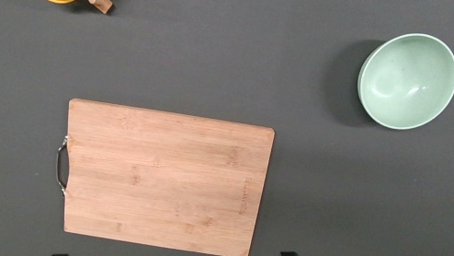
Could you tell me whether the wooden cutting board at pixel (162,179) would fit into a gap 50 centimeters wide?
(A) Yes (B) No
A
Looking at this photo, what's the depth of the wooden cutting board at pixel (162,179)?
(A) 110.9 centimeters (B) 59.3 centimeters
B
